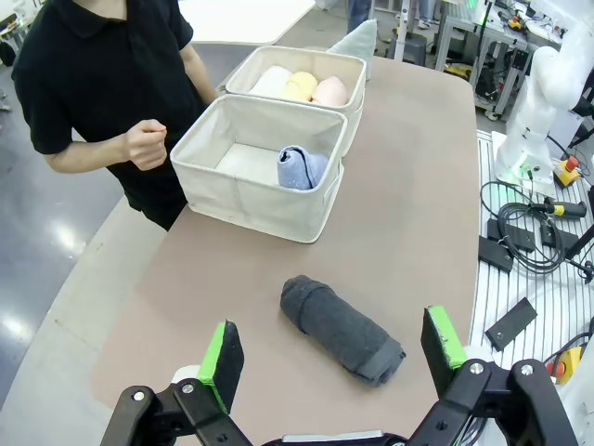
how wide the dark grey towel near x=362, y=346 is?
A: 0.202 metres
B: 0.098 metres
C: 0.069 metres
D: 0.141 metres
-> C
